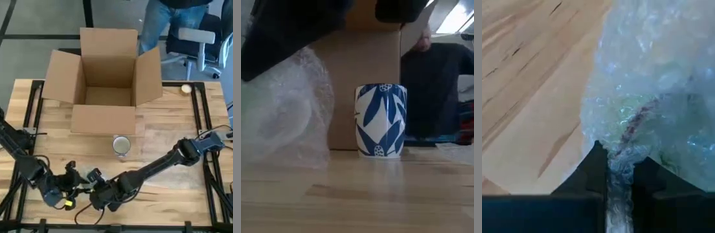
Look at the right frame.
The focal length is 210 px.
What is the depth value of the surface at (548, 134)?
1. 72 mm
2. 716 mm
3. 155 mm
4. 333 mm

3

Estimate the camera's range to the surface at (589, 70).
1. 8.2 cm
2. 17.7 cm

2

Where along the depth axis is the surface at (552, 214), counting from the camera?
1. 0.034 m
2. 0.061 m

1

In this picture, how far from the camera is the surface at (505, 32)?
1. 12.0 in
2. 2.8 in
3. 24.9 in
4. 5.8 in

4

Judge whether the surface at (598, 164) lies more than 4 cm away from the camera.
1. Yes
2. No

1

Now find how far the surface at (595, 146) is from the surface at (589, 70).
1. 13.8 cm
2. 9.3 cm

2

